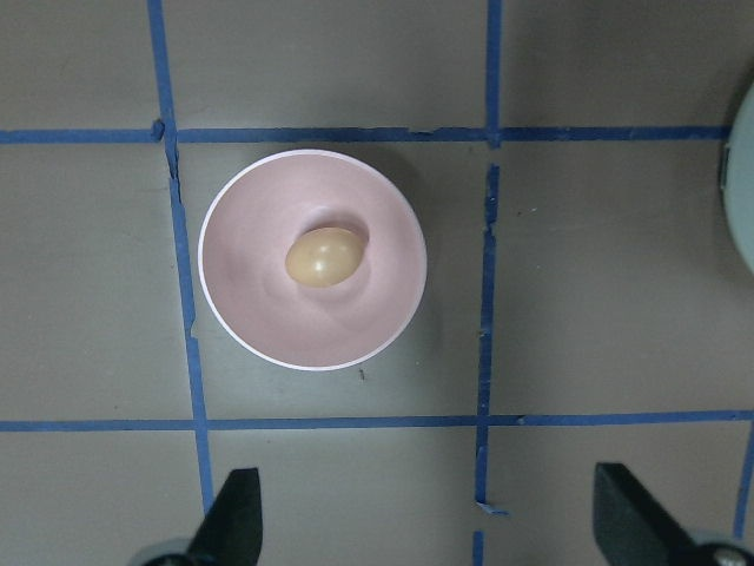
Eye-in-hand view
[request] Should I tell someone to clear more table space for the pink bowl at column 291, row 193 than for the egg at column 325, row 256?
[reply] yes
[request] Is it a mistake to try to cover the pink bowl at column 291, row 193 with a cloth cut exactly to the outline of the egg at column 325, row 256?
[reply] yes
